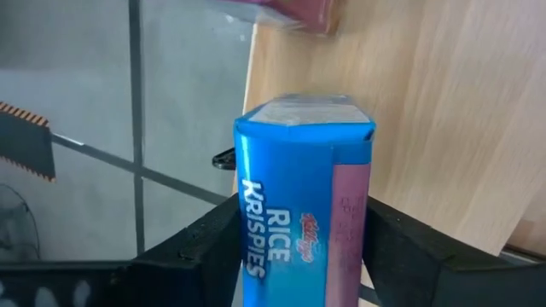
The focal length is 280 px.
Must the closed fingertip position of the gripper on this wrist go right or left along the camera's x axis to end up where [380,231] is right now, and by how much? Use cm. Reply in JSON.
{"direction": "right", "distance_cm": 2.1}

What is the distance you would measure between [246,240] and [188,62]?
56.12 inches

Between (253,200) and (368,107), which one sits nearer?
(253,200)

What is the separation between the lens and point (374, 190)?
199 mm

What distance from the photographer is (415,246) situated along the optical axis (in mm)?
65

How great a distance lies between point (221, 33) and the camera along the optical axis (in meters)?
1.249

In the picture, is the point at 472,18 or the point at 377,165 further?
the point at 377,165

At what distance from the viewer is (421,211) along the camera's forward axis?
19.1 centimetres

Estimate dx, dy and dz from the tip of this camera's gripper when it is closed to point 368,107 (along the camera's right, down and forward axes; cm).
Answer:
(5.2, -5.1, 7.5)

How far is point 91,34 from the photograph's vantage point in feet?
5.047

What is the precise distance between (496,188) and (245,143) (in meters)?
0.173

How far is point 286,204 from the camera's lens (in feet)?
0.267

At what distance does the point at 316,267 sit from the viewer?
85mm

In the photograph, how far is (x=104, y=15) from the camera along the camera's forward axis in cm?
146.9

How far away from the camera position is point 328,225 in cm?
8.2

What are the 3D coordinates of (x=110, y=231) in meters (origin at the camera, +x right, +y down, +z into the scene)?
(-1.210, 0.552, 2.009)

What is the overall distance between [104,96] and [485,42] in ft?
6.209

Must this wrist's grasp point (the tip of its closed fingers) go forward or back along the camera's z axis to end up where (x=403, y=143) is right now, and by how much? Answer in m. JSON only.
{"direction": "forward", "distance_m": 0.073}

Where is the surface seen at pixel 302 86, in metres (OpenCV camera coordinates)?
(0.019, -0.049, 0.196)

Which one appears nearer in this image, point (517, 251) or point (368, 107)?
point (368, 107)

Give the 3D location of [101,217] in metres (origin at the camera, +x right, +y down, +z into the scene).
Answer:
(-1.274, 0.444, 2.000)

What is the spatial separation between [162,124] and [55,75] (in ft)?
2.868

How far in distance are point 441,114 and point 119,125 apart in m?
1.823

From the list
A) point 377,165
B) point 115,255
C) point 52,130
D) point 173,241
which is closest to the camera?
point 173,241

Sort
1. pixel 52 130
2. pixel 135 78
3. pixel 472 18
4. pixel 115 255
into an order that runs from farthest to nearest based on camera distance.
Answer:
pixel 115 255 > pixel 52 130 > pixel 135 78 > pixel 472 18

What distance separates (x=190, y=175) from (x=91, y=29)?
985 millimetres

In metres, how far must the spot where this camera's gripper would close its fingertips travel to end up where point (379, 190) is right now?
0.109
